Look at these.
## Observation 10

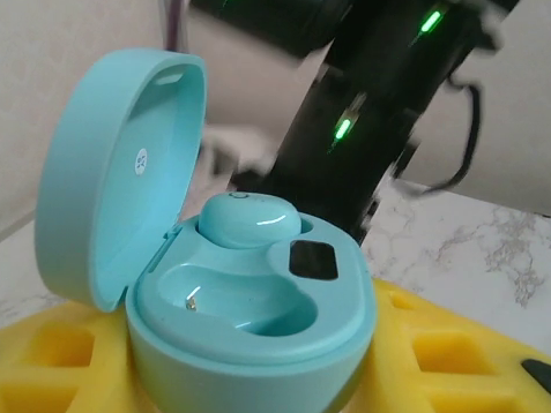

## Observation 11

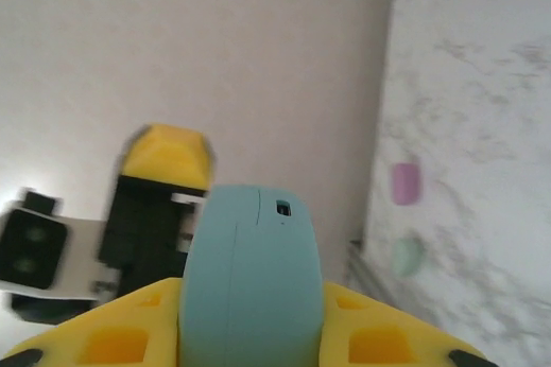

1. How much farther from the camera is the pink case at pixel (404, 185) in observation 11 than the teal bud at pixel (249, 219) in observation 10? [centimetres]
47.6 cm
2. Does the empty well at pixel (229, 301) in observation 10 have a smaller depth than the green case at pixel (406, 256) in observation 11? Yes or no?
yes
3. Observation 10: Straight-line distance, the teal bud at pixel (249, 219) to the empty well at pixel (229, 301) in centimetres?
around 1.9 cm
